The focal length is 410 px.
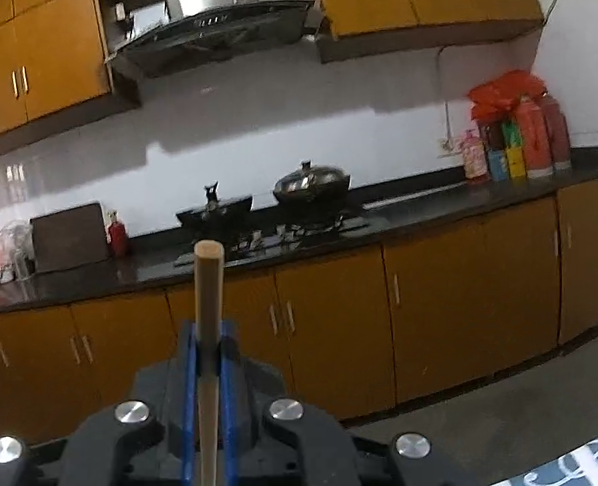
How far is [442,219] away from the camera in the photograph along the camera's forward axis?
1.394m

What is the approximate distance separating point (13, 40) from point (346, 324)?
5.960ft

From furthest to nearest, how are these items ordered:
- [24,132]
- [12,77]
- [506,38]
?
[506,38] > [24,132] > [12,77]

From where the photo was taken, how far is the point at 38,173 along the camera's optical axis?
1.775 m

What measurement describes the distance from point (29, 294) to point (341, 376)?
1.277 m

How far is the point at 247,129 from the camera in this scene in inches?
72.22

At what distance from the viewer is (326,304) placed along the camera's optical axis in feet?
4.610

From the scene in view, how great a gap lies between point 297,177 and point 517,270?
949mm

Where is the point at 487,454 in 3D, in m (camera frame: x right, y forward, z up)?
(0.688, 1.172, -0.708)

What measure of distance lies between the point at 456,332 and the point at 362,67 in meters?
1.250

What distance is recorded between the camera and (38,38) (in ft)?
4.332

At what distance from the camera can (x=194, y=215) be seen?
4.917 ft

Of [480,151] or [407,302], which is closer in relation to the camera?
[407,302]

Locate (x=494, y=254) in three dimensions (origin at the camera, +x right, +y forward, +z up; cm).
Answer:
(74.7, 143.0, -4.7)

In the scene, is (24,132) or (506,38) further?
(506,38)

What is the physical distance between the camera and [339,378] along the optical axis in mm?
1467

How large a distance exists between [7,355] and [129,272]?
0.658 m

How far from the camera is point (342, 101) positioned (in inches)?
72.84

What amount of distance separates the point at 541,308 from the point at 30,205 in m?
2.479

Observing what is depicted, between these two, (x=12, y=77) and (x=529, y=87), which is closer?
(x=12, y=77)

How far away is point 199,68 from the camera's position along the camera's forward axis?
1.771 meters

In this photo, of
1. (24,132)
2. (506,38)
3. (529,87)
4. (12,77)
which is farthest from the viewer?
(506,38)

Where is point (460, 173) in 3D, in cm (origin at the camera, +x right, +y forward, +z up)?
(82.4, 192.8, 33.4)
